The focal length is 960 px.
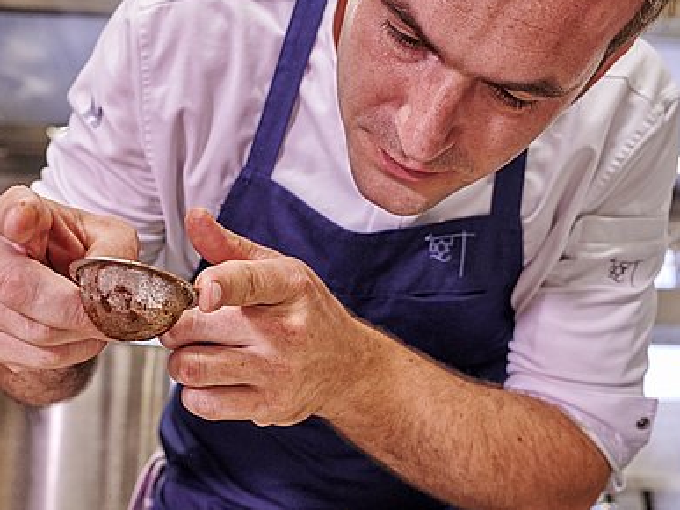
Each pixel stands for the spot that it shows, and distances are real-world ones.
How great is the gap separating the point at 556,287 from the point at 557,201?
140 mm

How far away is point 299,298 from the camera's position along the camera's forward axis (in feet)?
2.97

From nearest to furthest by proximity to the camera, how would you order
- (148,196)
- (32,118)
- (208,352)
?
(208,352) → (148,196) → (32,118)

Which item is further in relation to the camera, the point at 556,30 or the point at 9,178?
the point at 9,178

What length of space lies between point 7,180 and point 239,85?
454 centimetres

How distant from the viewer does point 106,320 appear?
34.1 inches

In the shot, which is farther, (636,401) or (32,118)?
(32,118)

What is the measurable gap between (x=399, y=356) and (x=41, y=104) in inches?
167

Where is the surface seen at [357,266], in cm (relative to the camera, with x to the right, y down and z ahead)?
(2, 2, 135)

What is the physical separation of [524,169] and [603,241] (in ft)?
0.64

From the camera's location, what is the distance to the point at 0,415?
2395 millimetres

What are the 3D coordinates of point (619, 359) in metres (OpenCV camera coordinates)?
(0.40, 0.15, 1.40)

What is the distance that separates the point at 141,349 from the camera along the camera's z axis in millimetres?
2481

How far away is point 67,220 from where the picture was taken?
3.34 ft

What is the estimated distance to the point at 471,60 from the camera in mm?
972

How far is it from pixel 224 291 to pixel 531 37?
16.2 inches

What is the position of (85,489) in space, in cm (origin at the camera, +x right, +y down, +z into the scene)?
(-65, 60, 245)

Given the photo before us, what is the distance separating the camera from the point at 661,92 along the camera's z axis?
1.45 metres

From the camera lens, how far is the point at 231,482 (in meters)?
1.41

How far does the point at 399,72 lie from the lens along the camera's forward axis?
3.40 feet

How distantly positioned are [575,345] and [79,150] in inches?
30.4

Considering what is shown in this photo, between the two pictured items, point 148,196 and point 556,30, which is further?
point 148,196

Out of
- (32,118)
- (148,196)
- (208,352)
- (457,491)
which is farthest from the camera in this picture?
(32,118)
